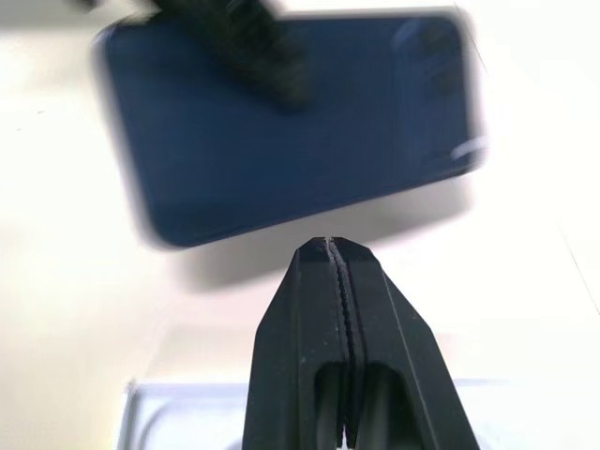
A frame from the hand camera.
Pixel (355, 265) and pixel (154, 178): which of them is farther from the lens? pixel (154, 178)
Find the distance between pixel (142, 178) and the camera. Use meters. about 0.131m
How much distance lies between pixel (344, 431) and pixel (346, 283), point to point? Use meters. about 0.026m
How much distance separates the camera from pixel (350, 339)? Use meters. about 0.061m
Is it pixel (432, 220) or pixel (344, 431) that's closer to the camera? pixel (344, 431)
